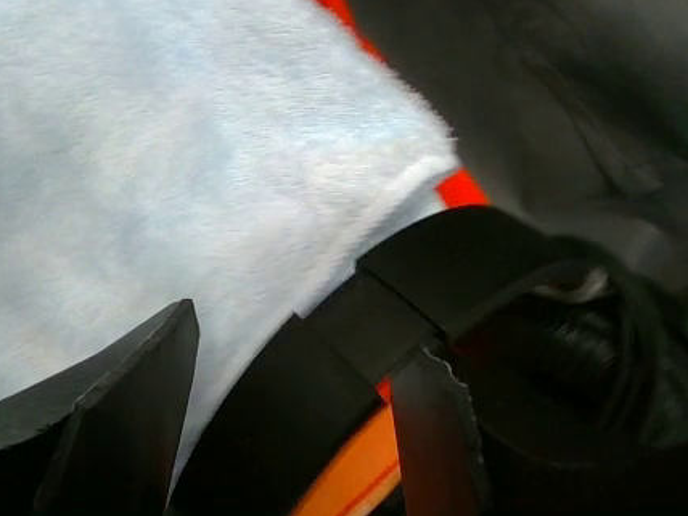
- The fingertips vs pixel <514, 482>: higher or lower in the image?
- Higher.
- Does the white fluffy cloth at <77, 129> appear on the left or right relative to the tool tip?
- Left.
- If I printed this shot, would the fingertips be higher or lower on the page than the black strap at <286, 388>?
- Higher.
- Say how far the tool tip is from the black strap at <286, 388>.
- 1.9 centimeters.
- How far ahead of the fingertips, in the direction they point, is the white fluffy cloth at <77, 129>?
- 4.7 centimeters.
